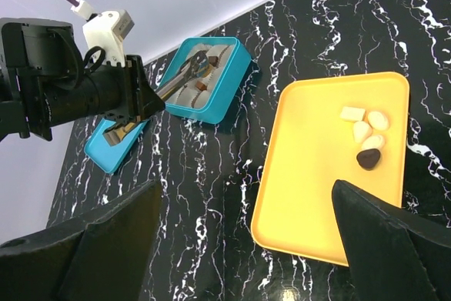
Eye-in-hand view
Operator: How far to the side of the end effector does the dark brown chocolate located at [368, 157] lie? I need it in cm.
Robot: Roughly 17.5 centimetres to the right for the dark brown chocolate located at [368, 157].
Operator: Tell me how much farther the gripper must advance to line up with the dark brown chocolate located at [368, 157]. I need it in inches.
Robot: About 7.5 inches, forward only.
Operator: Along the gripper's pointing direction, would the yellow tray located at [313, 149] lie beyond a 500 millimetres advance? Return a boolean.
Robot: False
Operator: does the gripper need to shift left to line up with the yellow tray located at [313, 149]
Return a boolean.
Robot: False
